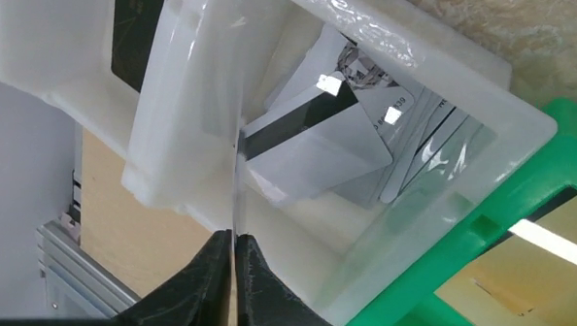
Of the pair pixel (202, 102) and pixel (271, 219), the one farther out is pixel (271, 219).
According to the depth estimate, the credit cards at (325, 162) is 9.1 in from the camera.
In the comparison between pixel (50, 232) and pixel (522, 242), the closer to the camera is pixel (522, 242).
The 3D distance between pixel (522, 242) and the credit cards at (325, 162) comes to 3.9 in.
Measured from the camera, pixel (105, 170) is 14.0 in away.
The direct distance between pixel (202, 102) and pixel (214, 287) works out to 4.4 in.
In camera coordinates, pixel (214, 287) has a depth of 3.6 in.
